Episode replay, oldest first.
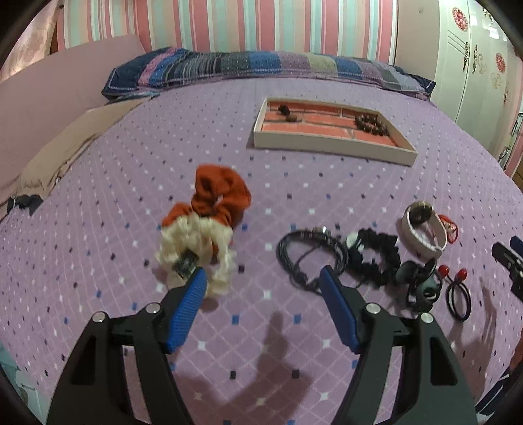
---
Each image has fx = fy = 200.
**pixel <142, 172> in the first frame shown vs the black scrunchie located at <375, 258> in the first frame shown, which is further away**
Pixel <142, 172> in the first frame shown is more distant.

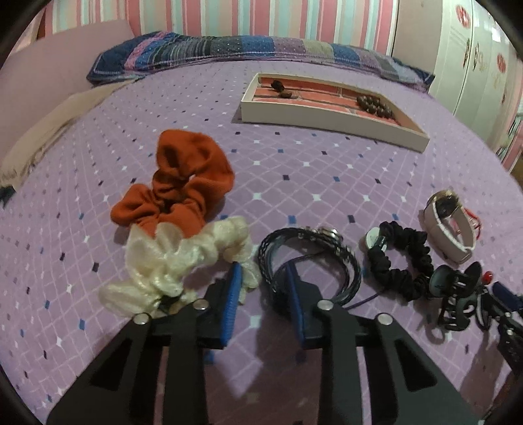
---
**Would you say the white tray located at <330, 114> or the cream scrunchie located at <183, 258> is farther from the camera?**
The white tray is the more distant one.

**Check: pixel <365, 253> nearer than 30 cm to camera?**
Yes.

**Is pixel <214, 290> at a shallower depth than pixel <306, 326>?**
No.

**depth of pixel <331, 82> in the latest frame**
It's 40.4 cm away.

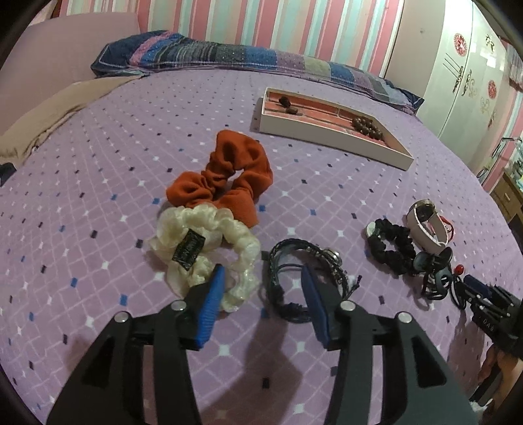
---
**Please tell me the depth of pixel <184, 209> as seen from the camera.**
It's about 13.2 cm away.

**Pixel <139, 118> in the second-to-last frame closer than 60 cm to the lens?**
Yes.

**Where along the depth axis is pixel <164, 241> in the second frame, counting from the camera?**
Maybe 9.4 cm.

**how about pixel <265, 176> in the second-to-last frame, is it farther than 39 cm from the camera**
No.

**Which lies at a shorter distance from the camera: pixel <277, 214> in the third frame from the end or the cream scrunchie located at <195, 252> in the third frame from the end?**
The cream scrunchie located at <195, 252> in the third frame from the end, by the look of it.

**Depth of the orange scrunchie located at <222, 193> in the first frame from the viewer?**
Roughly 20.7 cm from the viewpoint.

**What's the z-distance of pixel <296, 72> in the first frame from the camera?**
Approximately 88.4 cm.

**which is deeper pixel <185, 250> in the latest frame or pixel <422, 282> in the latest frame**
Pixel <422, 282> in the latest frame, I'd say.

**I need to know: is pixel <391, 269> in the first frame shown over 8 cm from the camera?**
Yes.

